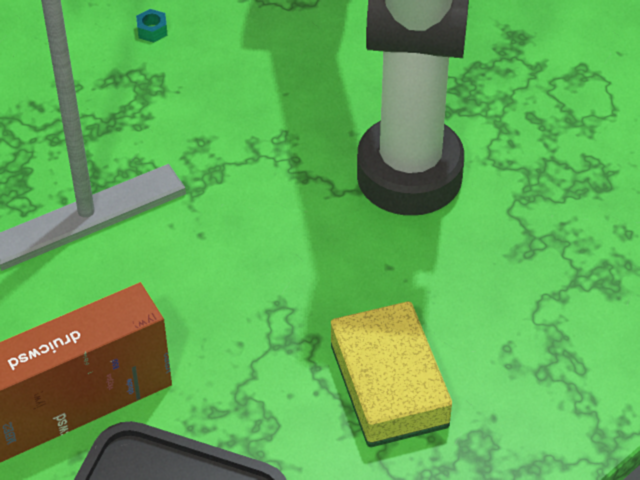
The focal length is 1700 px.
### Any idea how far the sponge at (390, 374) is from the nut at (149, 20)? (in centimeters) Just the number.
45

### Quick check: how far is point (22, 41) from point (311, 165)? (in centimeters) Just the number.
29

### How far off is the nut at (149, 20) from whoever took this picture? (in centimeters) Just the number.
150

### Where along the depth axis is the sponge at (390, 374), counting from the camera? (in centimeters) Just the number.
122

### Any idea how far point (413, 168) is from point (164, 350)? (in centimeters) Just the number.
26

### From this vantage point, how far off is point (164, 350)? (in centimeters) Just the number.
122

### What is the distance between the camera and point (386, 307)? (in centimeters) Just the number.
126

